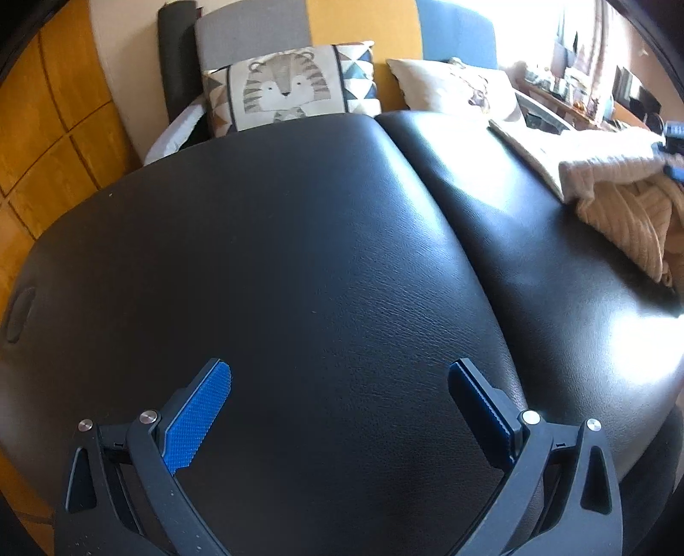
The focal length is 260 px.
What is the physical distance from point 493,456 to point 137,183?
0.490 m

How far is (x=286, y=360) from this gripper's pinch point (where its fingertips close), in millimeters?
38

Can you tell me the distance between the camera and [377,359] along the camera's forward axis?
14.7 cm

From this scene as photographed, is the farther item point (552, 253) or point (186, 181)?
point (186, 181)

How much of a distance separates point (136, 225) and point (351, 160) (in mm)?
268

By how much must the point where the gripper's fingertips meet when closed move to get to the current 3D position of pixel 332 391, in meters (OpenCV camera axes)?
(-0.003, 0.025, 0.008)

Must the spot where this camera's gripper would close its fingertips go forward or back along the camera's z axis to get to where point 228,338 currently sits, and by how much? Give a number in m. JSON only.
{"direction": "forward", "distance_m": 0.030}

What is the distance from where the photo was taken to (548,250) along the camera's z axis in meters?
0.182

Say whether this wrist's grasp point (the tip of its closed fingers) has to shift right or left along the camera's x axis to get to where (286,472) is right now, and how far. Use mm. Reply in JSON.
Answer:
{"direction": "left", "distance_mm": 28}

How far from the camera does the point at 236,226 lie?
0.718ft

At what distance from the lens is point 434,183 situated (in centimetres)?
24.1

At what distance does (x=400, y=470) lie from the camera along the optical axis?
0.362ft

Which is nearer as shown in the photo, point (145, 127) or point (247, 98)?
point (247, 98)

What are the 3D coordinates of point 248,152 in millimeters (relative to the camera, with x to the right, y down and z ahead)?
(-117, -172, 295)

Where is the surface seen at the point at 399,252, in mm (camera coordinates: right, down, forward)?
(45, -24, 189)

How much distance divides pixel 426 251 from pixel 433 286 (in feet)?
0.103

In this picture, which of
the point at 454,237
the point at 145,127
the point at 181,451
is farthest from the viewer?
the point at 145,127

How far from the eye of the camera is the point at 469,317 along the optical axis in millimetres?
156

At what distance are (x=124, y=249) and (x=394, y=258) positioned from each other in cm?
28.6

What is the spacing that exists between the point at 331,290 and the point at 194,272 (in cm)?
11.7

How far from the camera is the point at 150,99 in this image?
0.695 m

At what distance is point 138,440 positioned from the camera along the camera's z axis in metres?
0.050

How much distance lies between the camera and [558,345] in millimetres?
135

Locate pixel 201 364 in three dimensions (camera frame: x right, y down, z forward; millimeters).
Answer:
(-90, 52, 151)

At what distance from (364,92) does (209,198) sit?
0.620 metres

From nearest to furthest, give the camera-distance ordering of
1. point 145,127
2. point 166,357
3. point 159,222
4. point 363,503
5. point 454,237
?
1. point 363,503
2. point 166,357
3. point 454,237
4. point 159,222
5. point 145,127
